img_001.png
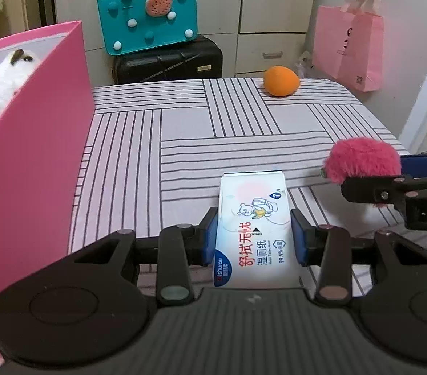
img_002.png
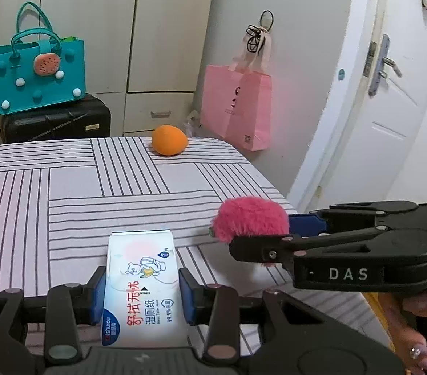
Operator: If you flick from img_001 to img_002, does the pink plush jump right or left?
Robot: Left.
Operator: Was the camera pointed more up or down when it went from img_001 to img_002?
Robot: Up.
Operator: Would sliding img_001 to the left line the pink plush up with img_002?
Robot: Yes.
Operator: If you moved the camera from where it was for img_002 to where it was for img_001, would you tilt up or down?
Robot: Down.
